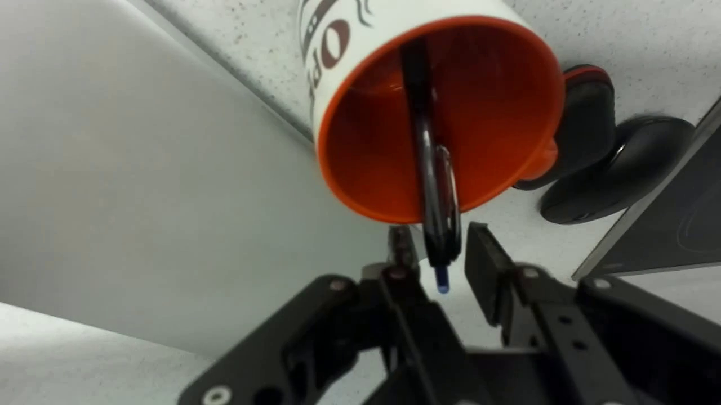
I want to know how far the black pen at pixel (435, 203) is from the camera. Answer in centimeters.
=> 15.4 centimeters
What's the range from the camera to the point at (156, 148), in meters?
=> 0.214 meters
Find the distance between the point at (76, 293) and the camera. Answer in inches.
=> 11.4 inches
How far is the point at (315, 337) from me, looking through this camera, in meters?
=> 0.102 meters
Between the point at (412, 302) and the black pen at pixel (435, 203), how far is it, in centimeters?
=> 5.5 centimeters
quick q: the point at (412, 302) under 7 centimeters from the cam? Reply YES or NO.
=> NO
